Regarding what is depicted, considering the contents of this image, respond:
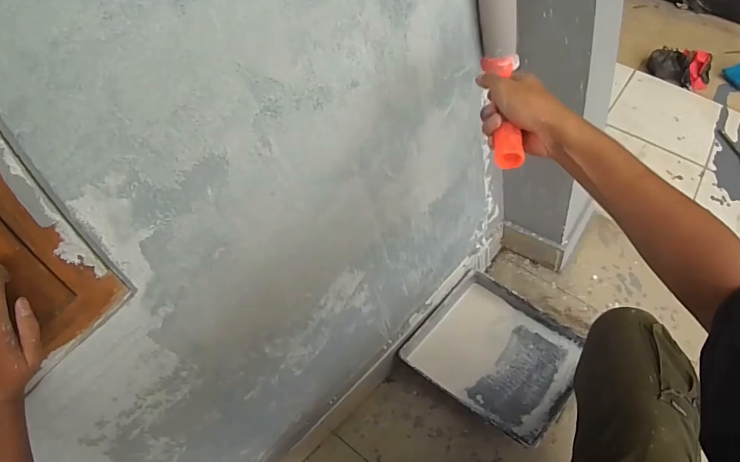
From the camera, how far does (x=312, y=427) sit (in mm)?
908

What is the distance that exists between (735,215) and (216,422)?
1.41 metres

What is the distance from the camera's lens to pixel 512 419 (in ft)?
2.92

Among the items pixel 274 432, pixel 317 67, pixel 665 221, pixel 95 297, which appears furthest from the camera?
pixel 274 432

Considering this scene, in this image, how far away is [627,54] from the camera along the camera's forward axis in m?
1.61

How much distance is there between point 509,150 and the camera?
45.3cm

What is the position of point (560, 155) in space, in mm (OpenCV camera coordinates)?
(190, -72, 444)

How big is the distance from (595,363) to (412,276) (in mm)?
387

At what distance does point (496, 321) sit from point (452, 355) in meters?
0.12

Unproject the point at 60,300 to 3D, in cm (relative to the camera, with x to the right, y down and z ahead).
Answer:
(-30.0, 7.9, 38.8)

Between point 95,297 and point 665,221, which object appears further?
point 95,297

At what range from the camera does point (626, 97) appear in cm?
143.0

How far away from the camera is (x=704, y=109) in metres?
1.35

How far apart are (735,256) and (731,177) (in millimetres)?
1141

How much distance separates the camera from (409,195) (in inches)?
29.74

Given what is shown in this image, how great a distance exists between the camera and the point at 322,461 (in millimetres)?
958

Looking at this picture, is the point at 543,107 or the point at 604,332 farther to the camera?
the point at 604,332

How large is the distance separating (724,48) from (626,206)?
1762mm

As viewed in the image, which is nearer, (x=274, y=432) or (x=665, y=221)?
(x=665, y=221)

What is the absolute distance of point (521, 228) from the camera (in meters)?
1.07

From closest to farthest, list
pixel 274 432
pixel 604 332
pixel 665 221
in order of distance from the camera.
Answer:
pixel 665 221 < pixel 604 332 < pixel 274 432

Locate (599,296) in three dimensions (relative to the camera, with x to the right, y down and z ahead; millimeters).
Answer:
(542, 173, 1038)

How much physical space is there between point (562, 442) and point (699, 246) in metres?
0.67
